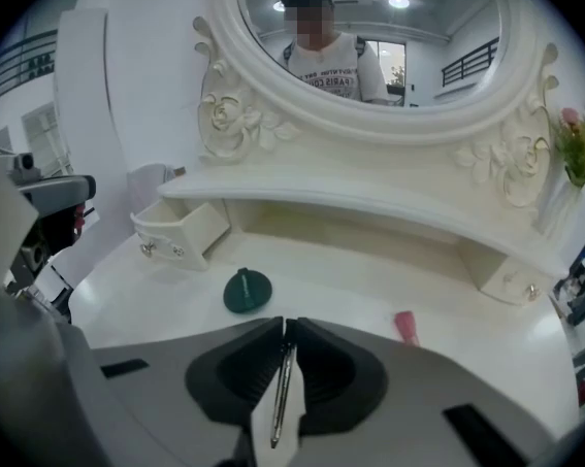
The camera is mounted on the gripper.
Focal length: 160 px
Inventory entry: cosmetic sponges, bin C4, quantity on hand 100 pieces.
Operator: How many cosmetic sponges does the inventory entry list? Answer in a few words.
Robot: 100 pieces
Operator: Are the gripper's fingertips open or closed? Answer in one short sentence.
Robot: The gripper's fingertips are closed or nearly closed.
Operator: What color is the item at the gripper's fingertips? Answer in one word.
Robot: Silver
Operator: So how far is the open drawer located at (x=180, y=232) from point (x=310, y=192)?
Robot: 15.4 cm
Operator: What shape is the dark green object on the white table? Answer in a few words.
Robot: Rounded, with a small tip
